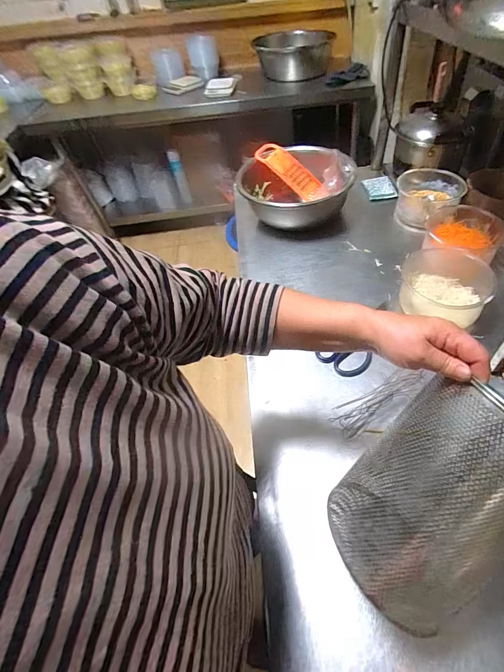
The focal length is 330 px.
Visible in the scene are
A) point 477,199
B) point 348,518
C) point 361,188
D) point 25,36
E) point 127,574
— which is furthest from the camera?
point 25,36

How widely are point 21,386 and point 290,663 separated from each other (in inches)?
18.17

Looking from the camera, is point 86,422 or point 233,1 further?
point 233,1

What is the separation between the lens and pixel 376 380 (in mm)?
595

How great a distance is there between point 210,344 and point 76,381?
0.198m

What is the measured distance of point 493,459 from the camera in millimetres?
279

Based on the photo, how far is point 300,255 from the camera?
847mm

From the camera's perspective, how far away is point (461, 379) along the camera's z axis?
28.8 cm

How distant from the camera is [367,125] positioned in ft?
5.589

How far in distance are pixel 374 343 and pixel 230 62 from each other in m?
2.289

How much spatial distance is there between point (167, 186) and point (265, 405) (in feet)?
6.580

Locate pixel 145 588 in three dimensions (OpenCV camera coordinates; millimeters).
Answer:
(-56, 141, 218)

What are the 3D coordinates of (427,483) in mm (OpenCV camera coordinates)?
(173, 140, 313)

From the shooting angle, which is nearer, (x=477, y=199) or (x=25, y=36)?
(x=477, y=199)

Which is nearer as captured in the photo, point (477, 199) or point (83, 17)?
point (477, 199)

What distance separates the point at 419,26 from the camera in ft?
2.314

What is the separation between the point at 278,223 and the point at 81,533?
2.715 feet

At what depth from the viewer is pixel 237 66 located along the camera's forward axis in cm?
189.9

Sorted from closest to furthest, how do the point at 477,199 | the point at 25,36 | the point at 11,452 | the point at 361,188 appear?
the point at 11,452
the point at 477,199
the point at 361,188
the point at 25,36

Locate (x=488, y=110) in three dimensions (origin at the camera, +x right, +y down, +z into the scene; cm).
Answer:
(67.1, -63.7, 78.7)

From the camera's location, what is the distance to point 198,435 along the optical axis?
0.290 meters

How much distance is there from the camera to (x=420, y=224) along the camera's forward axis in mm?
806

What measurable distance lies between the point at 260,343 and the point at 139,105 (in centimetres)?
202.9
